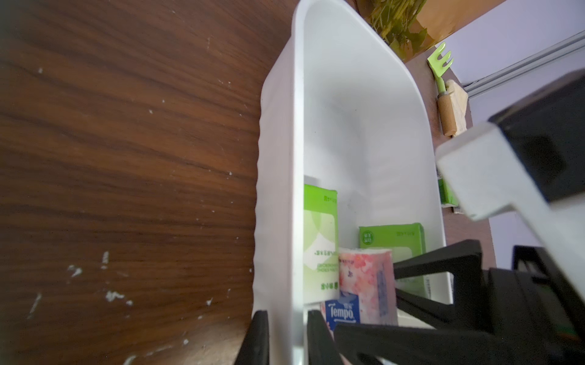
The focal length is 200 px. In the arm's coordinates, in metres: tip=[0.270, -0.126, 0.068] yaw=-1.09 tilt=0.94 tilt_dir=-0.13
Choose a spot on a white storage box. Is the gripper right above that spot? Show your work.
White storage box: pixel (348, 127)
Spot straight below the gripper: (256, 301)
Gap right in the image ≈ 0.107 m
Gap up in the image ≈ 0.151 m
Image right, in the arm's axes = (cos(yaw), sin(yaw)) = (cos(-1.09), sin(-1.09)) = (0.462, -0.887)
Image up, in the arm's axes = (-sin(yaw), cos(yaw)) = (0.887, 0.462)
Move = gap right × image right + gap up × image up = 0.107 × (0.462, -0.887) + 0.151 × (0.887, 0.462) = (0.183, -0.025) m
Target = tip + move = (0.270, -0.126) + (0.183, -0.025) = (0.453, -0.151) m
Distance to move = √(0.183² + (-0.025)²) = 0.185 m
Lined up (within 0.02 m)? 0.185 ≥ 0.02, so no
